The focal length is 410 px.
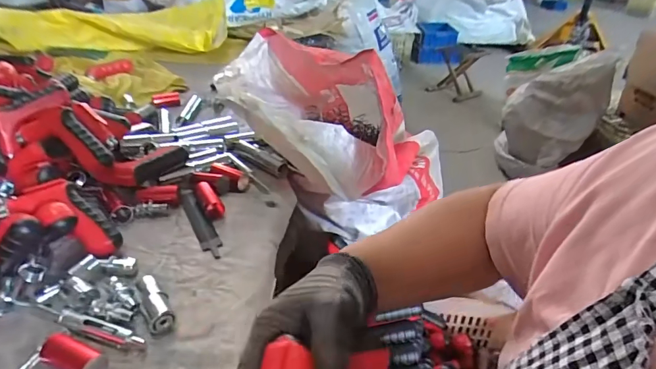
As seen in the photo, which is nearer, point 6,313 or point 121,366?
point 121,366

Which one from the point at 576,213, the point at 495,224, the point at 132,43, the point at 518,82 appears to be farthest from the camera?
the point at 518,82

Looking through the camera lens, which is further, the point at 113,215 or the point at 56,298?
the point at 113,215

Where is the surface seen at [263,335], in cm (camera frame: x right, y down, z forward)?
(-4.5, 10.5, 28.7)

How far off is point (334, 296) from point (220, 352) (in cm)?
20.2

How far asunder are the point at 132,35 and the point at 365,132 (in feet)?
3.01

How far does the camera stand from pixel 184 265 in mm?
532

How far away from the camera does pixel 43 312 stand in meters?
0.46

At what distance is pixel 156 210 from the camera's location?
2.033 ft

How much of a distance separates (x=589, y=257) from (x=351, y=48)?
6.872 feet

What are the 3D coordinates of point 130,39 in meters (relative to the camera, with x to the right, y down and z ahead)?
(-0.659, -0.483, 1.372)

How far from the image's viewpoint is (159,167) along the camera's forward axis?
2.198 feet

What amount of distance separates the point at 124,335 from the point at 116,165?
29.2cm

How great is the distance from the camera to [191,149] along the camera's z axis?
773 mm

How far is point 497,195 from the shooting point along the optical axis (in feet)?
1.33

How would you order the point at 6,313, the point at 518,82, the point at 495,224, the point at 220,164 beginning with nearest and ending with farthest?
1. the point at 495,224
2. the point at 6,313
3. the point at 220,164
4. the point at 518,82

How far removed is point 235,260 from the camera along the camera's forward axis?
54.5cm

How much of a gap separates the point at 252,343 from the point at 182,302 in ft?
0.73

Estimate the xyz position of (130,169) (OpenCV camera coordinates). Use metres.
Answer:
(-0.296, -0.022, 0.619)

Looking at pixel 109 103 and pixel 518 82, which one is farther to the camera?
pixel 518 82

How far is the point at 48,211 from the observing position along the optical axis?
1.595ft

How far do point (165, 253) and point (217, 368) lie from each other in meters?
0.20

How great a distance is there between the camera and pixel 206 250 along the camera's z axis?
55.8cm
